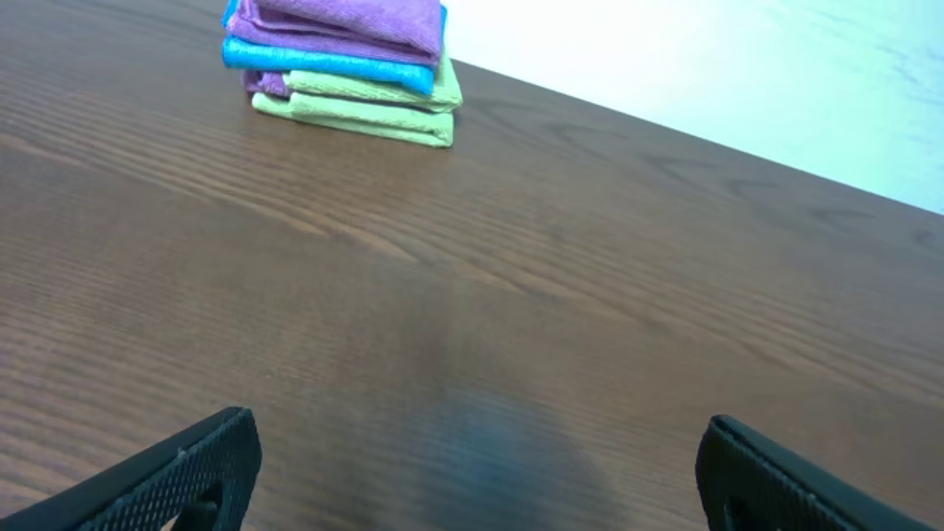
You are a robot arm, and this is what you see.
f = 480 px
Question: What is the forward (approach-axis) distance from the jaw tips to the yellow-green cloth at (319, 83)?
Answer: 0.324m.

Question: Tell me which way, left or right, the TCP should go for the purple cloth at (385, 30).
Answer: Left.

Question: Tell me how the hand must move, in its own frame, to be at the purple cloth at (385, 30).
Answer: 0.067m left; 0.074m up; 0.323m forward.

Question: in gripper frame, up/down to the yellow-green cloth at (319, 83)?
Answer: 0.037m up.

